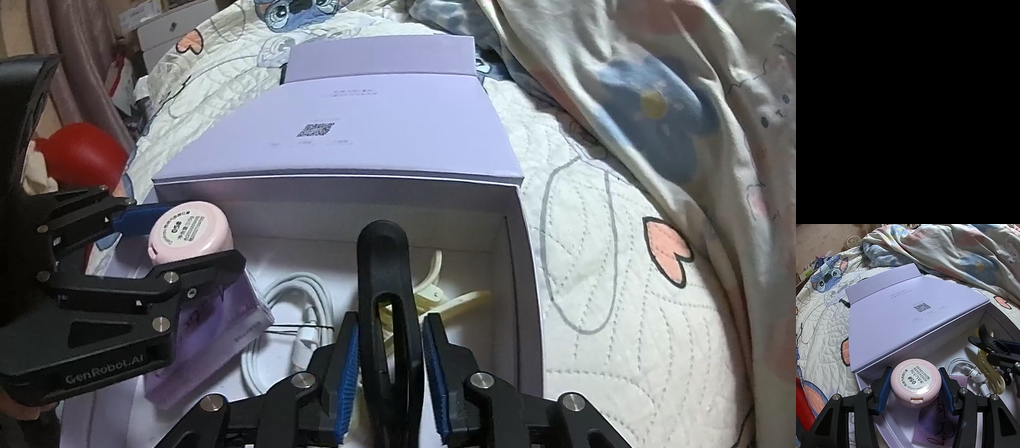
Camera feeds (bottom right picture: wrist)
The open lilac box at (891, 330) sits 14.4 cm from the camera.
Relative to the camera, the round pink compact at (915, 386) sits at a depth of 8.8 cm.
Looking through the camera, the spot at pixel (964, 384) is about 10.9 cm away.
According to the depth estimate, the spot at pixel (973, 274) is 25.7 cm from the camera.
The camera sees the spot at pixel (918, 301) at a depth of 17.5 cm.
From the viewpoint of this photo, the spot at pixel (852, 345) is 14.6 cm away.
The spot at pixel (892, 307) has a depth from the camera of 18.5 cm.
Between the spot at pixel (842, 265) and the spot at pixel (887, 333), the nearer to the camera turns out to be the spot at pixel (887, 333).
